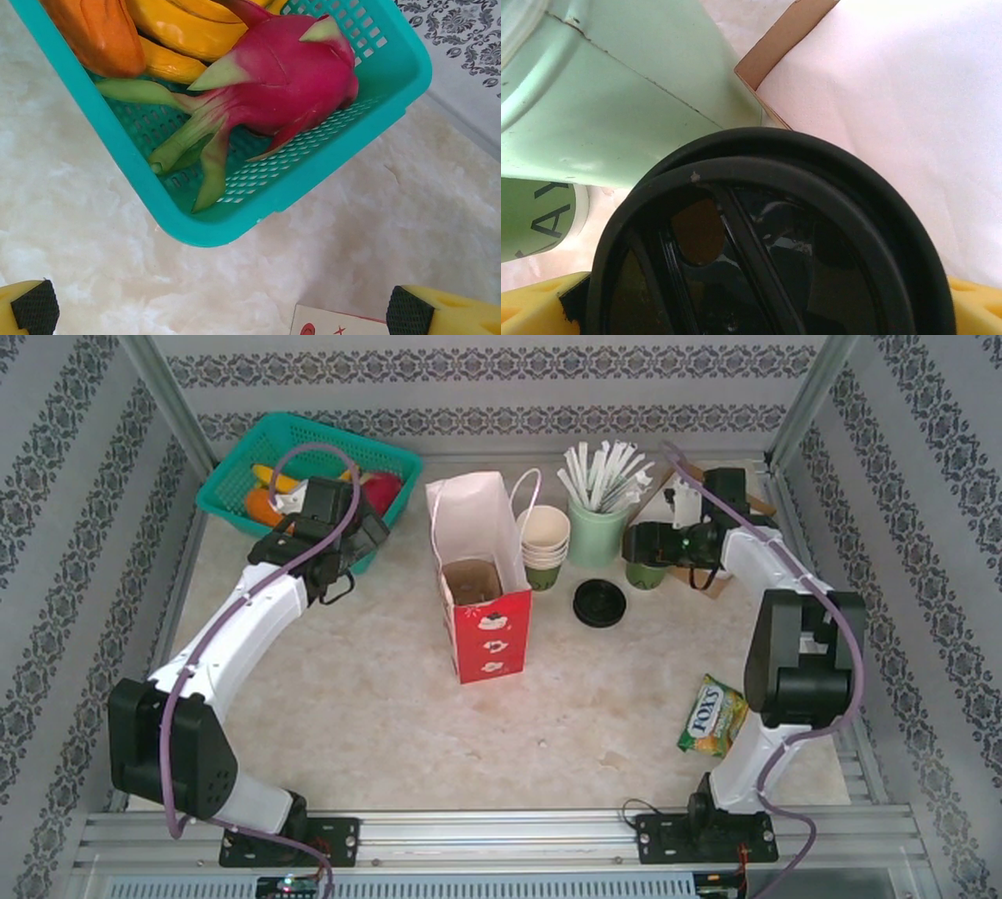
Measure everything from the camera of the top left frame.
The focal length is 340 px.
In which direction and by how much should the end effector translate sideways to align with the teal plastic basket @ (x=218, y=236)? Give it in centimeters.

0.2 cm to the left

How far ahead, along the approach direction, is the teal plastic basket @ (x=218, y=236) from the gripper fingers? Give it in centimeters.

around 8.3 cm

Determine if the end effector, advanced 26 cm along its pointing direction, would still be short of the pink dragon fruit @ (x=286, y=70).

no

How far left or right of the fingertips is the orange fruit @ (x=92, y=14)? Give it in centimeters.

8.6 cm to the left

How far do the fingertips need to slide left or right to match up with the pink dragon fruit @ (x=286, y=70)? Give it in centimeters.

4.5 cm to the right

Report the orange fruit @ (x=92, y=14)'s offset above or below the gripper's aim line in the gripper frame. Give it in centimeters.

7.1 cm up

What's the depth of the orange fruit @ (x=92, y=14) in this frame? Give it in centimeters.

around 22.1 cm

